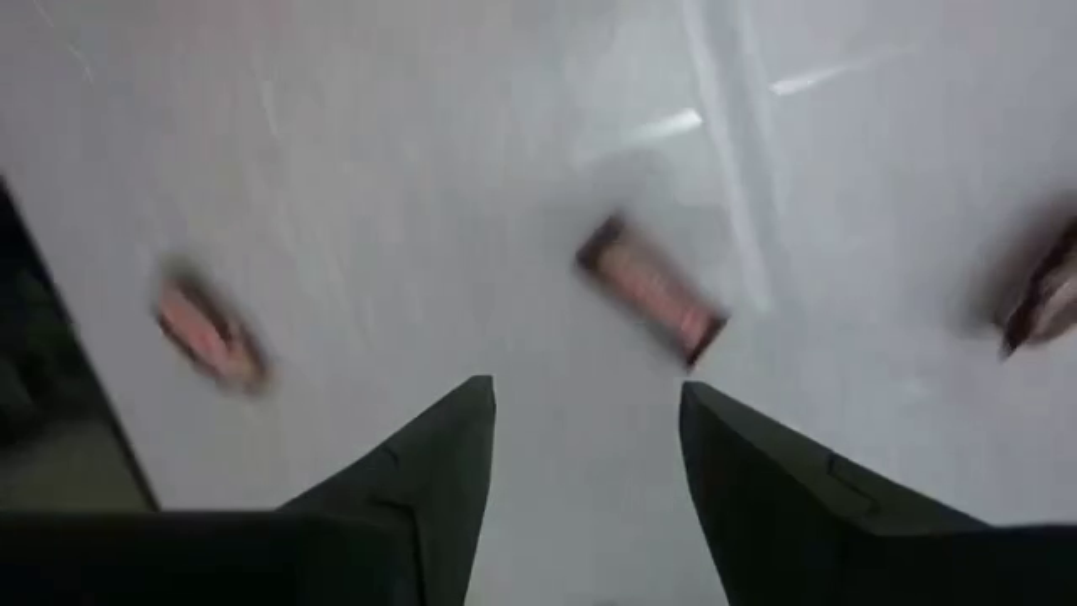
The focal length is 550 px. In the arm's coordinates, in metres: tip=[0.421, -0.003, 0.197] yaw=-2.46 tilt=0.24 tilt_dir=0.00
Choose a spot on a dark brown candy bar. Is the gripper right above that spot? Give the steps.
Dark brown candy bar: at (633, 271)
Where the gripper would land: (627, 271)
Offset right in the image ~ 0.003 m
Offset up in the image ~ 0.000 m
Image right, in the arm's axes = (cos(yaw), sin(yaw)) = (cos(-2.46), sin(-2.46)) = (-0.777, -0.630)
Image up, in the arm's axes = (-sin(yaw), cos(yaw)) = (0.630, -0.777)
Move = offset right * image right + offset up * image up = 0.003 * (-0.777, -0.630) + 0.000 * (0.630, -0.777) = (-0.002, -0.002) m
New position = tip + move = (0.421, -0.003) + (-0.002, -0.002) = (0.419, -0.005) m
Distance to move = sqrt((-0.002)**2 + (-0.002)**2) = 0.003 m
Lined up (within 0.02 m)? 0.003 < 0.02, so yes
